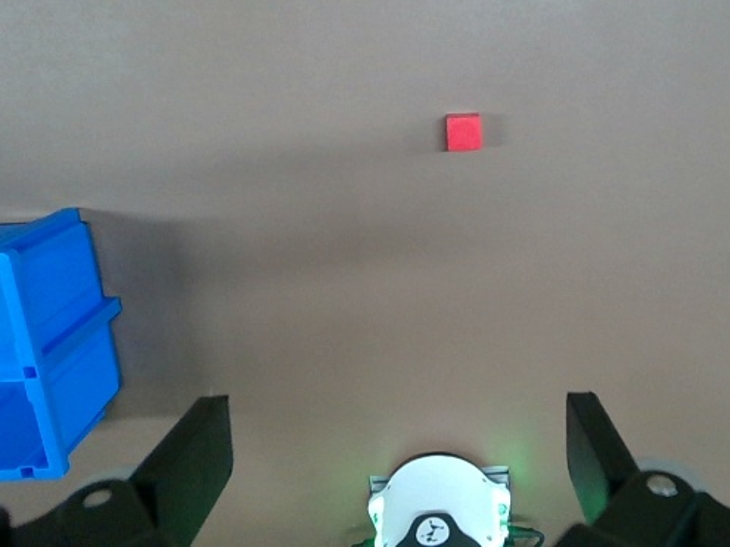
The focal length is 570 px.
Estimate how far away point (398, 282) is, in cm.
68.3
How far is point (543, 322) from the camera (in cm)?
69.3
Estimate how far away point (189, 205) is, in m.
0.66
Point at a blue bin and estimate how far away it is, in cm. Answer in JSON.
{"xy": [39, 354], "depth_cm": 55.6}
